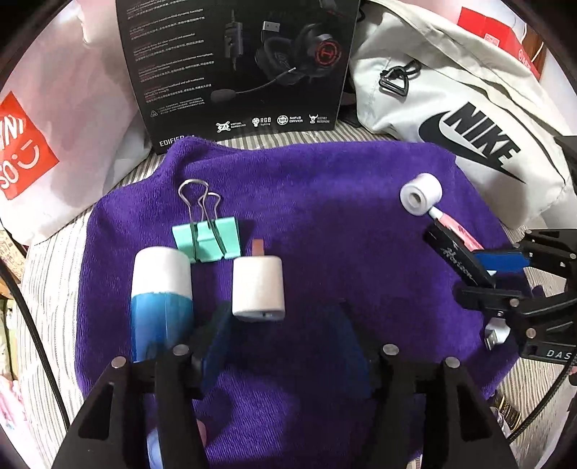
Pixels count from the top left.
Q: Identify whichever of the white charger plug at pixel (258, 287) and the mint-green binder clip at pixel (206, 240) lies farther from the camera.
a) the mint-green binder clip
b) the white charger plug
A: a)
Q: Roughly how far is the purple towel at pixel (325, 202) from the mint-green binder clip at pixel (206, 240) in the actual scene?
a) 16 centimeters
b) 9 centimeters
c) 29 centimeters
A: b)
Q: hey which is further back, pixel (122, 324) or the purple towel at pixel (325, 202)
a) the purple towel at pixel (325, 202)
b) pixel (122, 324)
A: a)
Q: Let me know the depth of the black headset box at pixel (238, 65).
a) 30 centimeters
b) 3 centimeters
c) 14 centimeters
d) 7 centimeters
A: c)
